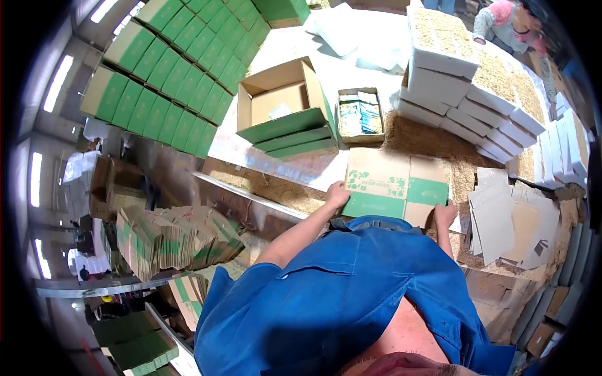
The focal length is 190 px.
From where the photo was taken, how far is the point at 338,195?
0.610 metres

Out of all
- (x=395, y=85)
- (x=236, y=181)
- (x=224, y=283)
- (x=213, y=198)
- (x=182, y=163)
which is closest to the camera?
(x=224, y=283)

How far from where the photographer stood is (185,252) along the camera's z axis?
3.318ft

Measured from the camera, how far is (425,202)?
2.098 feet

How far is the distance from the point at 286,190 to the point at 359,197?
37.4 cm

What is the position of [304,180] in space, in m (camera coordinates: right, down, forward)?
(-0.018, -0.020, 0.794)

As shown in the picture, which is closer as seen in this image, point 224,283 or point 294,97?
point 224,283

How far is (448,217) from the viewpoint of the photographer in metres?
0.503

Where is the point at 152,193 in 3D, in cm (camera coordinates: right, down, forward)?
(-212.3, 10.9, 196.1)

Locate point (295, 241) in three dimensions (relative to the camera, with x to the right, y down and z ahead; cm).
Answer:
(-3.2, 13.2, 44.3)

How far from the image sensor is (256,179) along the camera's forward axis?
1006mm

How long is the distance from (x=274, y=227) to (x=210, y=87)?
118.1 centimetres

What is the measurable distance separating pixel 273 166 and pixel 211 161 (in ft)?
1.843

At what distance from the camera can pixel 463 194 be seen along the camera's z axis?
1.907 ft

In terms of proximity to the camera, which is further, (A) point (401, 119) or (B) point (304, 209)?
(B) point (304, 209)

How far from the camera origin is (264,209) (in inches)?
63.38

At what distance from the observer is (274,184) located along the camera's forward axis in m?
0.987

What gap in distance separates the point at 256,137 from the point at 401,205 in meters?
0.558

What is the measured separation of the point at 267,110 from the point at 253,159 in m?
0.355

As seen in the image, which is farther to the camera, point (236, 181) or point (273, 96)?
point (236, 181)

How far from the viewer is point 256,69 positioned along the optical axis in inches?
38.39

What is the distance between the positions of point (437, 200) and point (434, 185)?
0.062 m

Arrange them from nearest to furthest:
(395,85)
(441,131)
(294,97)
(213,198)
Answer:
(294,97) < (441,131) < (395,85) < (213,198)
